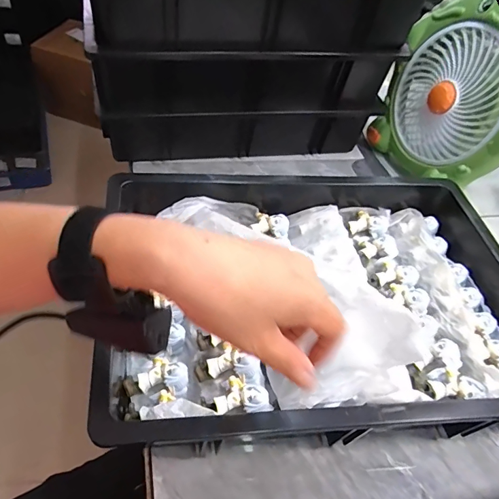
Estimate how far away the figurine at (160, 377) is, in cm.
40.5
